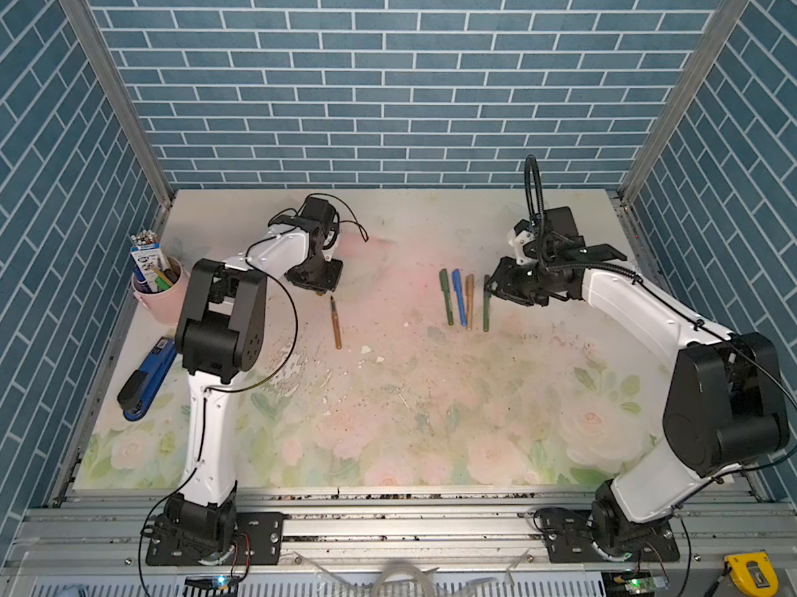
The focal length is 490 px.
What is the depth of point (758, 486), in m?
0.853
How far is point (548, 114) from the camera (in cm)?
109.3
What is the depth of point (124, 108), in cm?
104.7
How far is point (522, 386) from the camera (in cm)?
91.9
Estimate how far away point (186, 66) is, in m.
0.998
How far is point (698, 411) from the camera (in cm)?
46.4
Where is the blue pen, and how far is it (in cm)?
(456, 277), 106.8 cm
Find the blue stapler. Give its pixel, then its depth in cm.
(136, 396), 85.6 cm
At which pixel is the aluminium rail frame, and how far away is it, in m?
(353, 555), 0.744 m
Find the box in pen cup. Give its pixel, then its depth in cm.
(145, 248), 87.0 cm
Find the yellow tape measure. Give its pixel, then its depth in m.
(754, 573), 0.706 m
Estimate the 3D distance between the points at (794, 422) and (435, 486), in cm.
58.9
